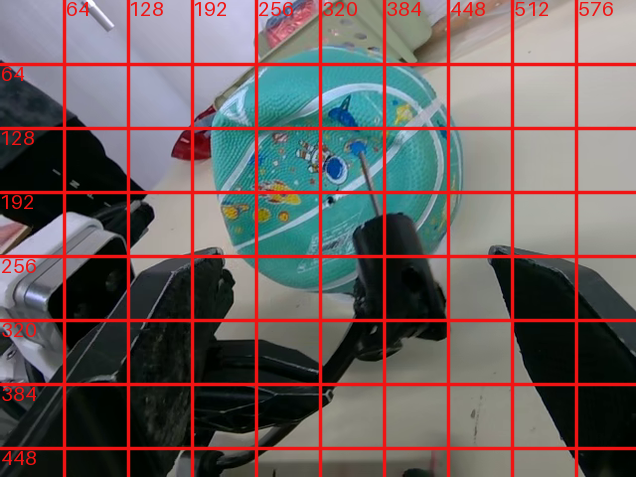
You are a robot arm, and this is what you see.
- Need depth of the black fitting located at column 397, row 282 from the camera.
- approx. 9.5 cm
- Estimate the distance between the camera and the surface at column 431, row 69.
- approx. 46.3 cm
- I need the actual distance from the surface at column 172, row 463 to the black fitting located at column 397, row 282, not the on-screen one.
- approx. 6.0 cm
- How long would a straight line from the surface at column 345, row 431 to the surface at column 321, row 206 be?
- approx. 13.3 cm
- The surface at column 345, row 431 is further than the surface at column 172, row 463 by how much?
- approx. 15.1 cm
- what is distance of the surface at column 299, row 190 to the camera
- approx. 25.4 cm
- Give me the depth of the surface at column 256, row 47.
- approx. 71.8 cm
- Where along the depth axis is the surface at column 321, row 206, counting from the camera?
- approx. 24.6 cm
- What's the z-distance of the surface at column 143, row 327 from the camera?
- approx. 6.3 cm
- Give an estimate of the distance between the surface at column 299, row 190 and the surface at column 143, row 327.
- approx. 19.7 cm
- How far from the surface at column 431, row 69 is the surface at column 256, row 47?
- approx. 38.7 cm
